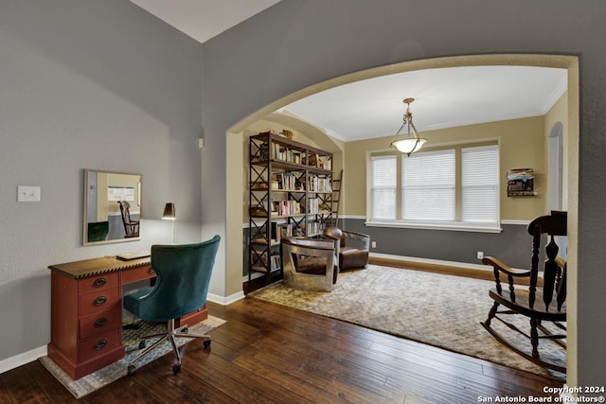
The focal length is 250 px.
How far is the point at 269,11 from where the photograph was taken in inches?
105

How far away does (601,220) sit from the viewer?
137 centimetres

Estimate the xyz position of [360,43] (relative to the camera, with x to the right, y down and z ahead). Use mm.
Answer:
(472, -1311, 2098)

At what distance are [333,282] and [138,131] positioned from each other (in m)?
3.02

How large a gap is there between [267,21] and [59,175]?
242 centimetres

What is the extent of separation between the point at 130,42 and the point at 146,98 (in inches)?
21.1

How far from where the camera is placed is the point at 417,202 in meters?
5.41

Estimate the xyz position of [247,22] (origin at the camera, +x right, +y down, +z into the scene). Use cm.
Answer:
(-62, -203, 287)

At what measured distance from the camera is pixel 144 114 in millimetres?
2654

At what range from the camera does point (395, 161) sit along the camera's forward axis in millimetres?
5645

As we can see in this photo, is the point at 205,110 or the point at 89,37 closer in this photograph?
the point at 89,37

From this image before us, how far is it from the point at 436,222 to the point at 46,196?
18.8 ft

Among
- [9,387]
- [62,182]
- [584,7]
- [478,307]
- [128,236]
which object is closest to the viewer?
[584,7]

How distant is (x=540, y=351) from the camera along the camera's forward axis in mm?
2076

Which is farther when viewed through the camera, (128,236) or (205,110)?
(205,110)

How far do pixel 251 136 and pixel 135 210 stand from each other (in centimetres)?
191

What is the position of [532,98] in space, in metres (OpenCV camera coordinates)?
(3.34, -1.50, 3.70)

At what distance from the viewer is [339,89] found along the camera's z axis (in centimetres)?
348

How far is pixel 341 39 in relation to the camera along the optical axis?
7.20 feet

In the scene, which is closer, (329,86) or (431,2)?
(431,2)

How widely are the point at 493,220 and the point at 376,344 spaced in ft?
12.7

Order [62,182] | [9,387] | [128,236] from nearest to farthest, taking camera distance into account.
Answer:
1. [9,387]
2. [62,182]
3. [128,236]

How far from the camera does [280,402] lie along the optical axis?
155 centimetres
